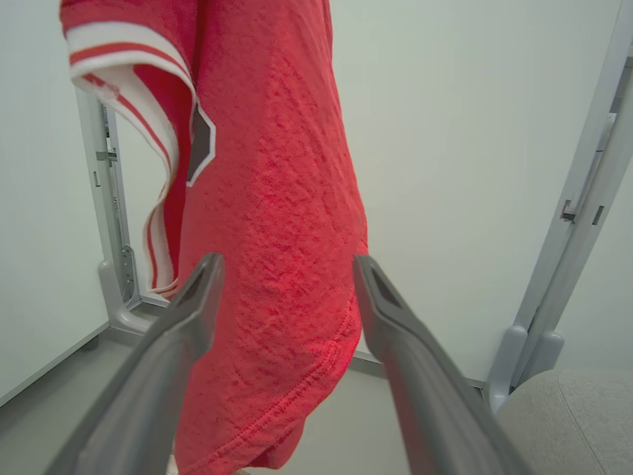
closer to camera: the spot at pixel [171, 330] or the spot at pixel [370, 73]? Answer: The spot at pixel [171, 330].
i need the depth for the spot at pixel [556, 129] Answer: Approximately 23.3 in.
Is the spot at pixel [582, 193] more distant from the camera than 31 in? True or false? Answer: False.
